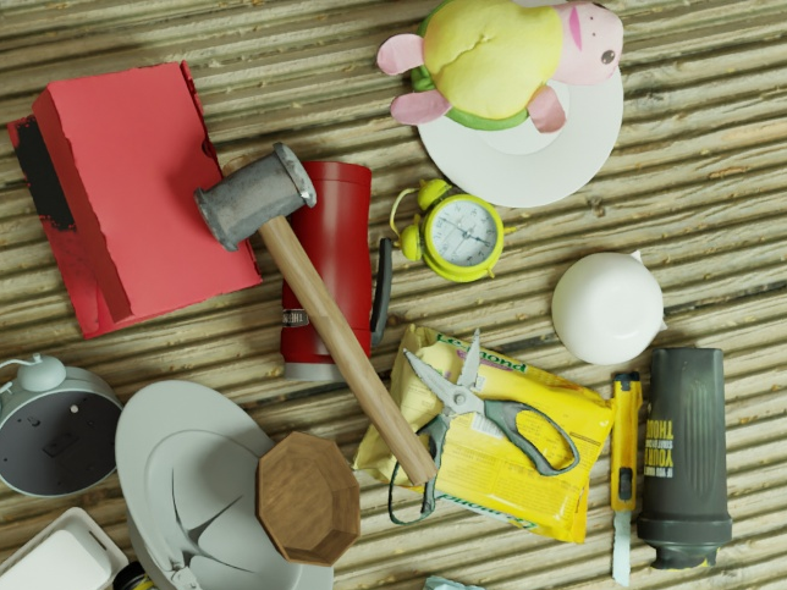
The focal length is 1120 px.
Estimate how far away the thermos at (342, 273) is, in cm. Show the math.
Edges: (330, 161), (328, 382)
True size across the line of sight ≈ 20.9 cm
Apparent size = sqrt((330 - 328)^2 + (382 - 161)^2) = 221 px
Depth = focal length * true size / apparent size = 1120 * 20.9 / 221 = 105.9 cm
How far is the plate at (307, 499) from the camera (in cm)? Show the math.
Edges: (304, 432), (304, 564)
True size across the line of sight ≈ 12.3 cm
Apparent size = 564 - 432 = 132 px
Depth = focal length * true size / apparent size = 1120 * 12.3 / 132 = 104.4 cm
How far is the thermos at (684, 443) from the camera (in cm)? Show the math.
Edges: (684, 346), (683, 568)
True size across the line of sight ≈ 22.4 cm
Apparent size = sqrt((684 - 683)^2 + (568 - 346)^2) = 222 px
Depth = focal length * true size / apparent size = 1120 * 22.4 / 222 = 113.0 cm
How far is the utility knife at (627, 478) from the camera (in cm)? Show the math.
Edges: (627, 372), (621, 586)
True size across the line of sight ≈ 22.1 cm
Apparent size = sqrt((627 - 621)^2 + (586 - 372)^2) = 214 px
Depth = focal length * true size / apparent size = 1120 * 22.1 / 214 = 115.7 cm
